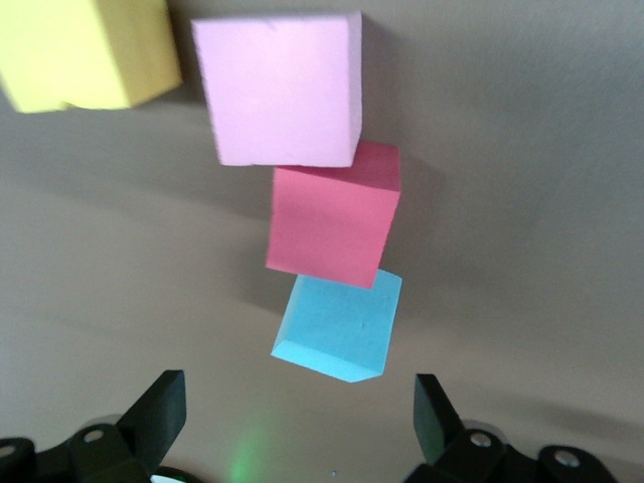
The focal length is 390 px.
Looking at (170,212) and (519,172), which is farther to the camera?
(170,212)

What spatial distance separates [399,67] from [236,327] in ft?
0.768

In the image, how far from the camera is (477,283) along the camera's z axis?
27.4cm

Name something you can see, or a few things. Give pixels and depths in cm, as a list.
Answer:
- pink foam cube (281, 91): 16.1 cm
- light blue foam cube (338, 326): 22.3 cm

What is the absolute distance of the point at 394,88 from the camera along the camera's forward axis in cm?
21.1

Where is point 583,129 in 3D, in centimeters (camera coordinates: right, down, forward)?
(14.0, -6.3, 21.0)

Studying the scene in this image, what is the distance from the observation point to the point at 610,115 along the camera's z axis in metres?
0.205

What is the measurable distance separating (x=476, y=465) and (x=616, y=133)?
0.662 ft

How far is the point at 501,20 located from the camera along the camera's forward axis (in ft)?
0.617

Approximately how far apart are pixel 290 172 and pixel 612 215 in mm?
198

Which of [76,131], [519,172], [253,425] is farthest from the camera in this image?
[253,425]

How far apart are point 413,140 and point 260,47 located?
107mm

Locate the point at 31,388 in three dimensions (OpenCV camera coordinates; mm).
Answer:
(-321, 157, 423)

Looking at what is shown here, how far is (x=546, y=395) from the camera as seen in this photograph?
0.327 metres

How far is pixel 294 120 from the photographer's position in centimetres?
16.7

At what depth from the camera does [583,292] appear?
10.49 inches

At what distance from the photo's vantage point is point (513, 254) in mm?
257

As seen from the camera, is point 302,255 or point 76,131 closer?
point 302,255
